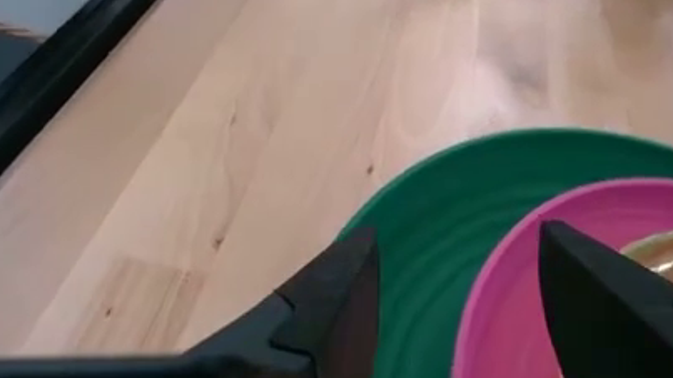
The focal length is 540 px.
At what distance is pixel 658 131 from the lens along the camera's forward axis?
29.3cm

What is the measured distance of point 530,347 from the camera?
156 millimetres

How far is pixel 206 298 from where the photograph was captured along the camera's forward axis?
0.685ft

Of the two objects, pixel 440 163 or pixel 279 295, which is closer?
pixel 279 295

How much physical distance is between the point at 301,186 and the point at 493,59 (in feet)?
0.507

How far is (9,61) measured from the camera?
270mm

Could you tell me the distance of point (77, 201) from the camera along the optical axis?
23.0 cm

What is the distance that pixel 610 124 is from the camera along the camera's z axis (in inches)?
11.54

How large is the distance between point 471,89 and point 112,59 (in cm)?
18.9

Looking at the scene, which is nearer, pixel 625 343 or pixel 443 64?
pixel 625 343

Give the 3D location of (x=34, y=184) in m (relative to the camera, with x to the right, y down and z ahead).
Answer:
(-0.120, -0.002, 0.233)

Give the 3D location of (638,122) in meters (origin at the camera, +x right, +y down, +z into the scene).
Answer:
(0.177, -0.038, 0.297)

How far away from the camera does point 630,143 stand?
22.0 cm

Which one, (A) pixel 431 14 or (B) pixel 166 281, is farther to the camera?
(A) pixel 431 14

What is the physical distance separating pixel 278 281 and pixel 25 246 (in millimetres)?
93

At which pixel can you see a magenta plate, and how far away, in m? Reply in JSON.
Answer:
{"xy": [623, 228], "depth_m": 0.188}

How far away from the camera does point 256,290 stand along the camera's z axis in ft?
0.696

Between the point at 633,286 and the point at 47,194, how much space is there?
22.2 cm
